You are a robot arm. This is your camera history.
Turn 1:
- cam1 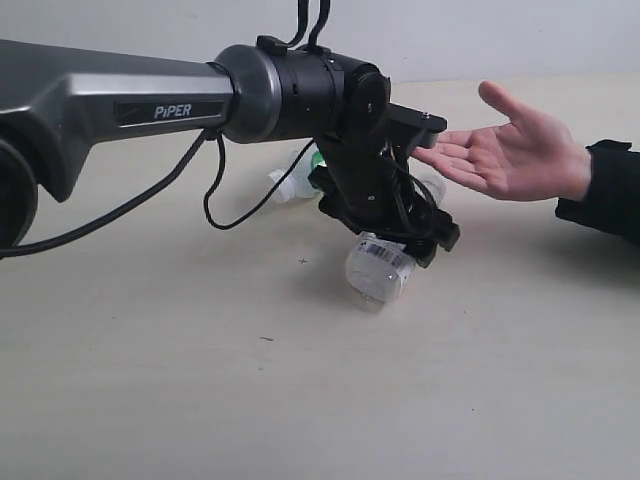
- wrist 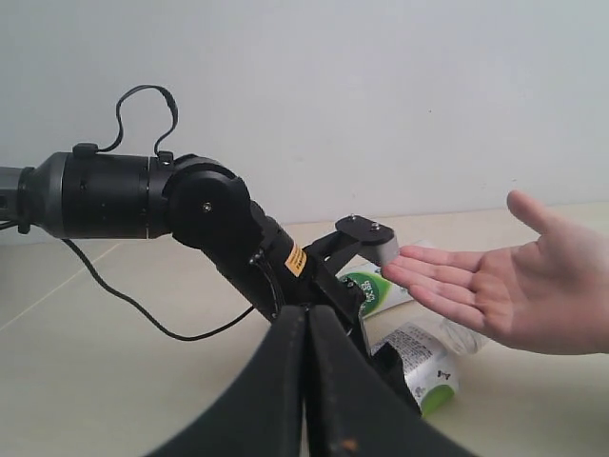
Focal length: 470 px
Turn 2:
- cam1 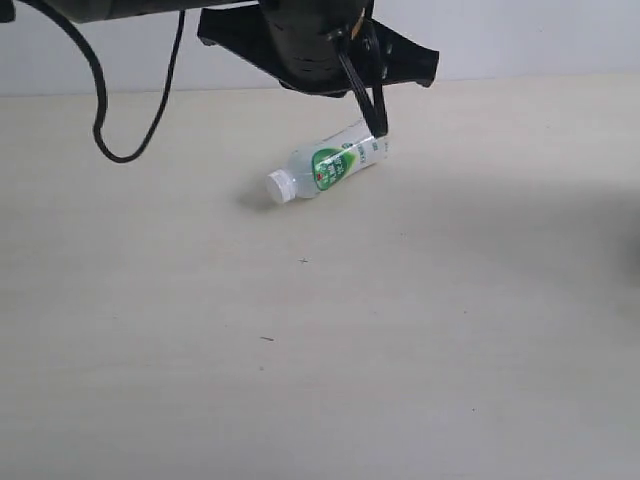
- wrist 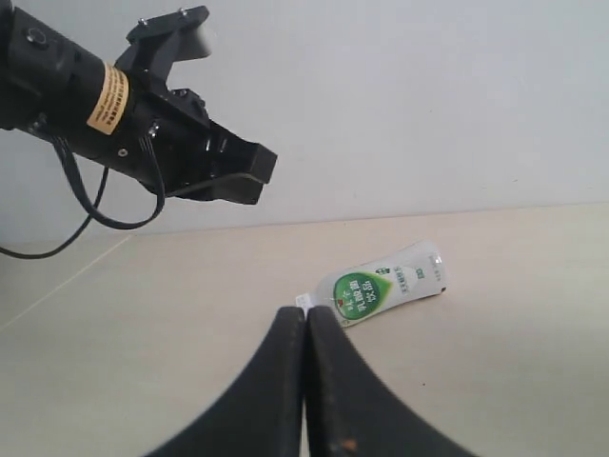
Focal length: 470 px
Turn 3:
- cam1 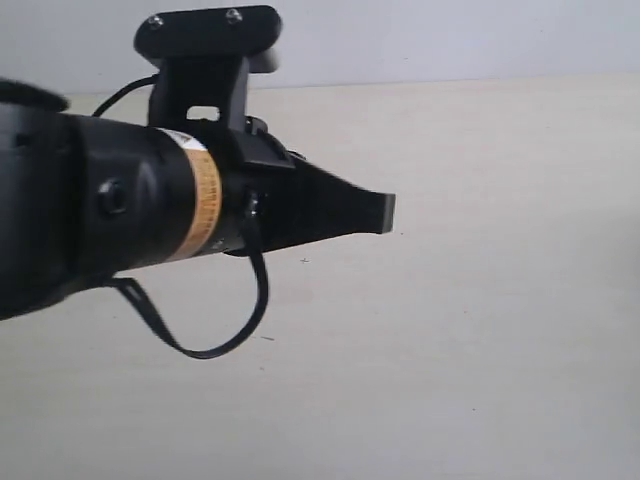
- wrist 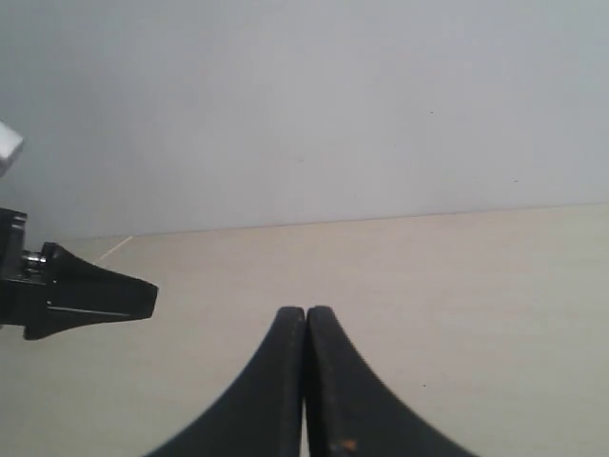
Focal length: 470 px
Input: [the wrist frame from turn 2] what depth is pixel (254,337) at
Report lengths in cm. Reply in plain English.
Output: Pixel (254,337) is at a depth of 59.6 centimetres.
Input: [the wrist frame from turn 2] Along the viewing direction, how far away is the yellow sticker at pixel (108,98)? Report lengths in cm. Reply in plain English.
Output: From where the picture was taken, the yellow sticker at pixel (108,98) is about 29.7 centimetres away.
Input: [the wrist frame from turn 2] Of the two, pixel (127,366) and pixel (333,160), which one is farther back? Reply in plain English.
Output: Between pixel (127,366) and pixel (333,160), the object deeper in the scene is pixel (333,160).
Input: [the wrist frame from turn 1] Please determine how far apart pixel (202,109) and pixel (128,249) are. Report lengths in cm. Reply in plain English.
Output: The distance separating pixel (202,109) and pixel (128,249) is roughly 36.7 centimetres.
